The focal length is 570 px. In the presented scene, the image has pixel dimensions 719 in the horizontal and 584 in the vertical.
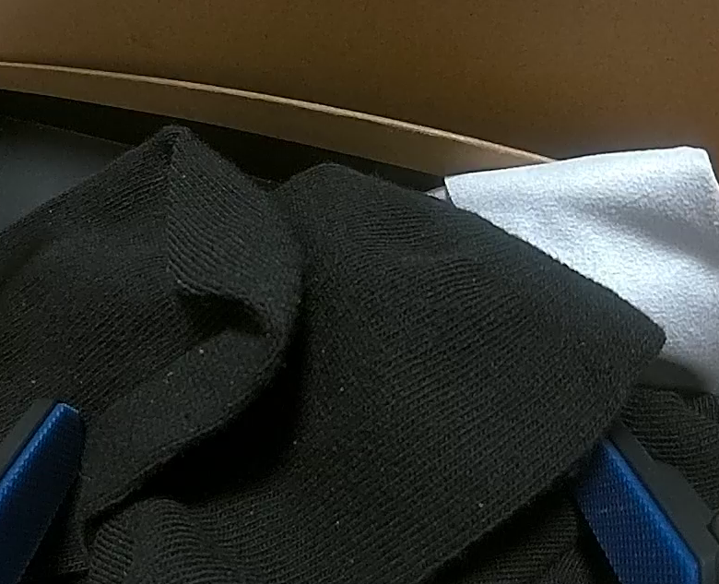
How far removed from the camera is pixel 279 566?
0.084m

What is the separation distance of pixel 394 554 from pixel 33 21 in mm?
181

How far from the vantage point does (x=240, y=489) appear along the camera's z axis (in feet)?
0.306

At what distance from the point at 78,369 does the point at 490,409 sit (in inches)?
2.88

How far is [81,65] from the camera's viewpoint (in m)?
0.158

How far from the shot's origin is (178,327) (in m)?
0.097

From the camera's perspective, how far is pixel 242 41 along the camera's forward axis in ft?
0.432

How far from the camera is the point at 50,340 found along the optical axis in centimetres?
9.6

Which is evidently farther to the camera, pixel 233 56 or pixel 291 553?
pixel 233 56

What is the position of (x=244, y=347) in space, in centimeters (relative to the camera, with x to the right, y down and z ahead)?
(-1.9, 0.9, 9.1)

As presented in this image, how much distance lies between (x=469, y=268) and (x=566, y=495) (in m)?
0.048

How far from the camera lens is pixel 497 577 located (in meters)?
0.094

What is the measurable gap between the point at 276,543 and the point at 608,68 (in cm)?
10.8

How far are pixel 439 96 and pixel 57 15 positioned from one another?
0.394ft

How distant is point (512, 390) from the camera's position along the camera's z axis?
88mm

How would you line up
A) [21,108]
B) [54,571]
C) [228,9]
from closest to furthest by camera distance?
[54,571] → [228,9] → [21,108]

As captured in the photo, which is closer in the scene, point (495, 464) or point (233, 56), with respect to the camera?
point (495, 464)

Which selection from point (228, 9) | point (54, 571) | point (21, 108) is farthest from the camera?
point (21, 108)

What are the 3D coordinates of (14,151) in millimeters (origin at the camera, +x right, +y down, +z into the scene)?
(-129, -51, 179)

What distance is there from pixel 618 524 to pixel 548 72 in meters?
0.088

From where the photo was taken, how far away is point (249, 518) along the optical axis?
9.0cm

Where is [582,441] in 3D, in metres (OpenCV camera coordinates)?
(0.036, 0.024, 0.084)

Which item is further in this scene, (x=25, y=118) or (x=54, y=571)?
(x=25, y=118)
